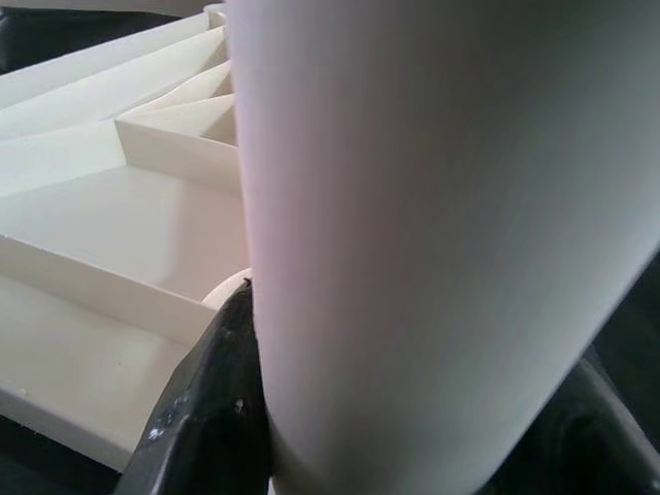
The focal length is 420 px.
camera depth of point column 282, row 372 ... 5.8 centimetres
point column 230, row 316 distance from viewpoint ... 6.7 centimetres
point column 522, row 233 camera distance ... 4.9 centimetres
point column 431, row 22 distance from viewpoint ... 3.9 centimetres
